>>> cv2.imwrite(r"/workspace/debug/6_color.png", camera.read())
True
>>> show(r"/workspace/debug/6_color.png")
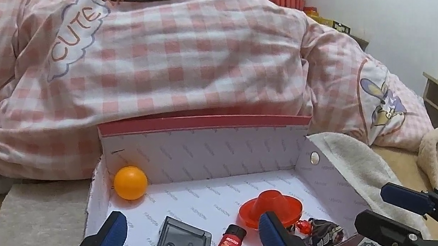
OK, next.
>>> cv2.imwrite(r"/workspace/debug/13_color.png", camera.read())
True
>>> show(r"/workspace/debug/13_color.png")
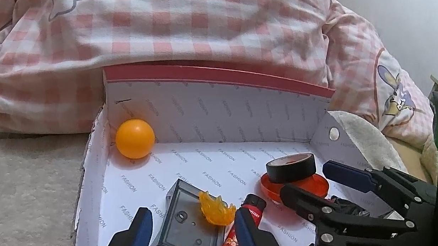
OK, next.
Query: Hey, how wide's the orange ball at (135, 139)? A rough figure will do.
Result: 4 centimeters
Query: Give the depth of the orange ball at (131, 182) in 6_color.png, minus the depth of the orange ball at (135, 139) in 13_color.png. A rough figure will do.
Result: 3 centimeters
